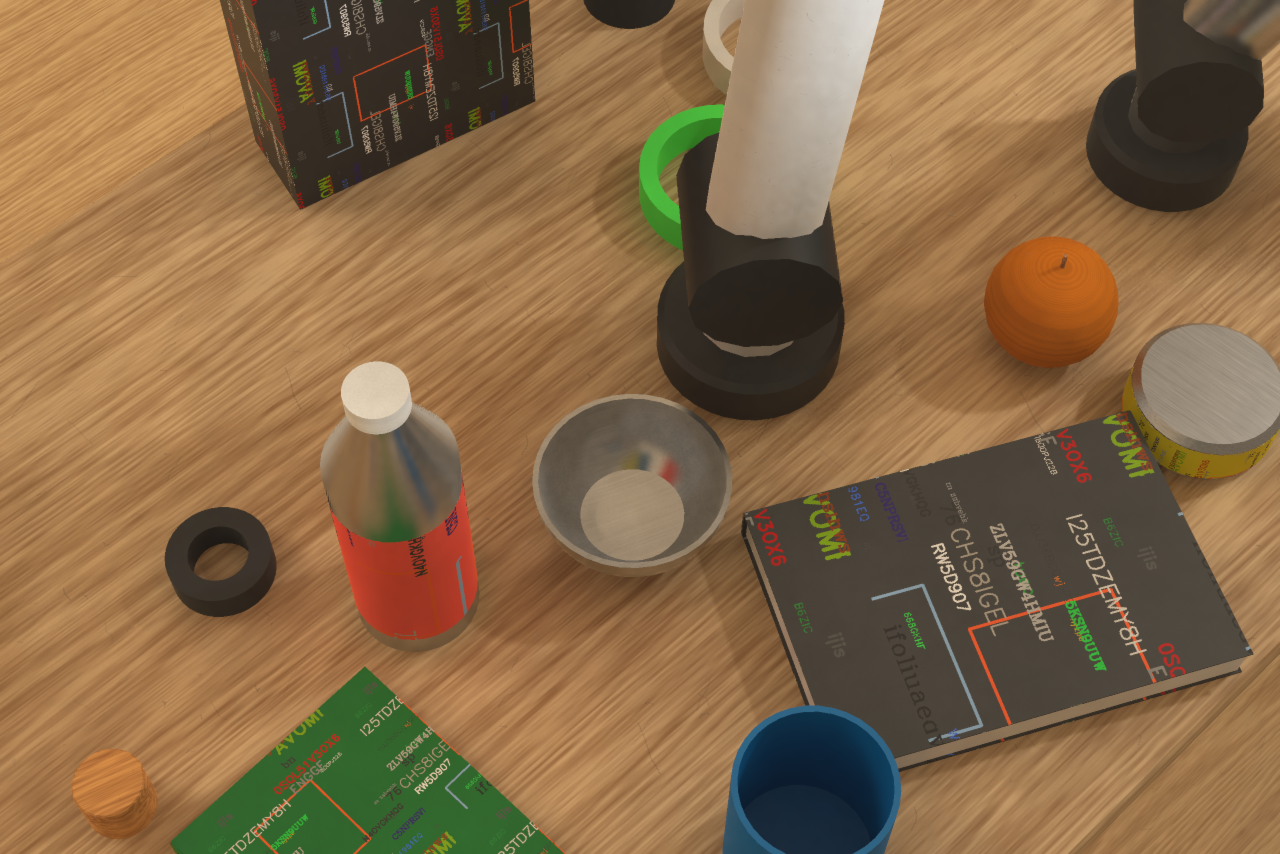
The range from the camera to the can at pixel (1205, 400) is 1067 mm.
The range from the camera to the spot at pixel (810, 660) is 1000 mm.
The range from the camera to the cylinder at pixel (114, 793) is 953 mm.
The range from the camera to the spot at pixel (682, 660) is 1025 mm.
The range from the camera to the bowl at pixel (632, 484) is 1075 mm.
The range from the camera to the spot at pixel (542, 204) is 1178 mm.
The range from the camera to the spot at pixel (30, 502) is 1072 mm.
